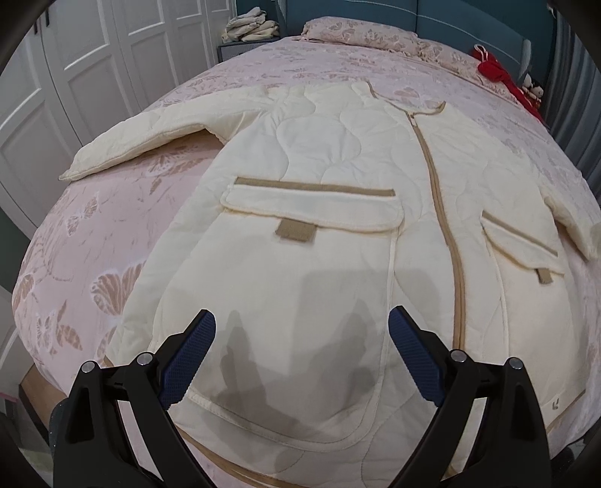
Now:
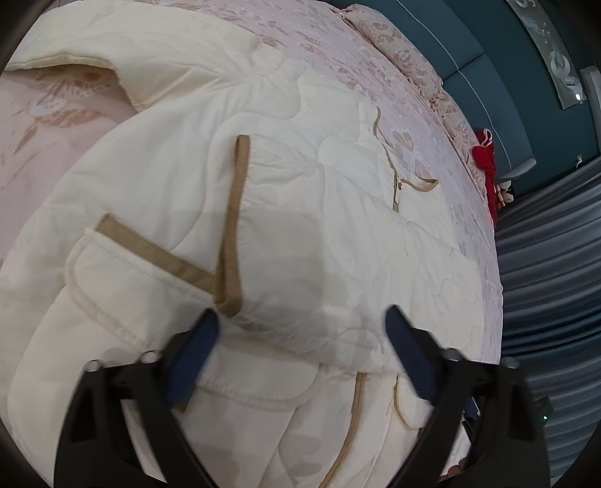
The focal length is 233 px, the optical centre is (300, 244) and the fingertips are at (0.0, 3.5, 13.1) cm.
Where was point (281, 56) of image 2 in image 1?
[286, 88]
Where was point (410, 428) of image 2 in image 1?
[527, 268]
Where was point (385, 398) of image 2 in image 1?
[479, 240]
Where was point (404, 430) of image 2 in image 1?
[521, 271]
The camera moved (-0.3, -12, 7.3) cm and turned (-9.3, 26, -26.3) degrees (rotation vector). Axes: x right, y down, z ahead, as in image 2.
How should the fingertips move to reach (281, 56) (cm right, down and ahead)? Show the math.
Same point in image 1: (286, 88)
Lens distortion: too large to triangulate
Depth by eye ≈ 20.6 cm
Right of the camera ≈ -2.2 cm
Down from the camera ≈ -22.1 cm
From the fingertips = (right, down, depth) - fingertips = (-2.2, -22.1, 20.6) - (0.0, 3.5, 13.1) = (-2.2, -25.6, 7.5) cm
Between the fingers? no
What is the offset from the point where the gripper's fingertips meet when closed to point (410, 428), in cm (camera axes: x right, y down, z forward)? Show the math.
Same point in image 1: (527, 268)
Lens distortion: too large to triangulate
Depth by eye ≈ 16.5 cm
Right of the camera ≈ 11.6 cm
Down from the camera ≈ 19.3 cm
From the fingertips = (right, down, depth) - fingertips = (11.6, 19.3, 16.5) - (0.0, 3.5, 13.1) = (11.6, 15.8, 3.4) cm
Between the fingers? no
